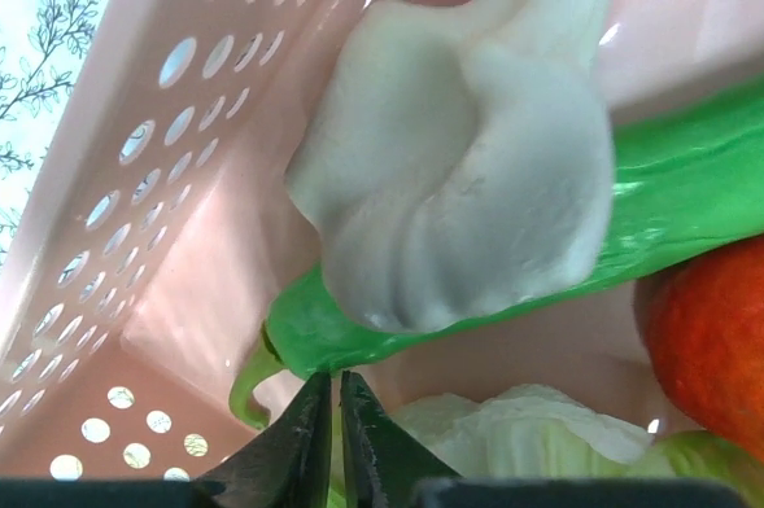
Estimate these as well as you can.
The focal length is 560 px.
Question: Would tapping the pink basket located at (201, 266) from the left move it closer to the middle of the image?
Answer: yes

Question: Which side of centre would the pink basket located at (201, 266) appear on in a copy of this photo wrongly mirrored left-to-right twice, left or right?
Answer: left

